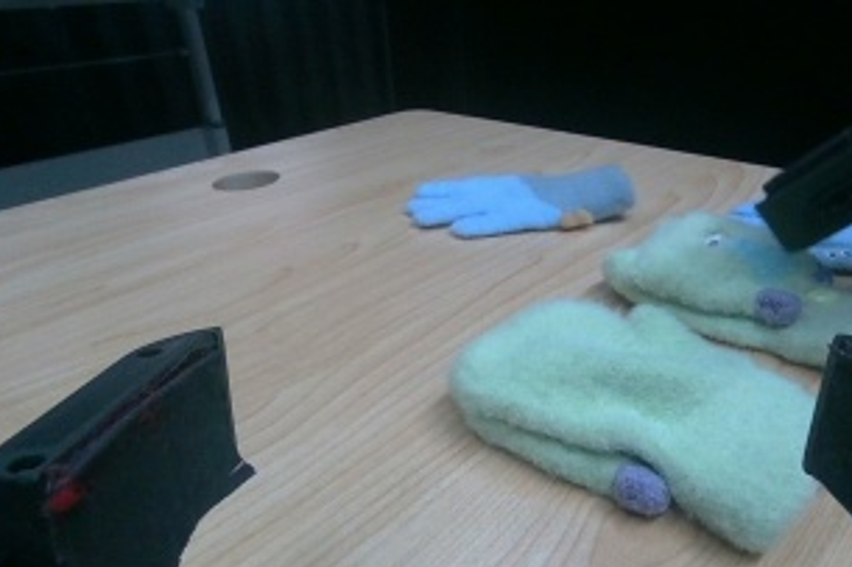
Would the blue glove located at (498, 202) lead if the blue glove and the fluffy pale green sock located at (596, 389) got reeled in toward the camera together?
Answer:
no
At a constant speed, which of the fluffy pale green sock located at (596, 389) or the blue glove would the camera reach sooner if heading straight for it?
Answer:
the fluffy pale green sock
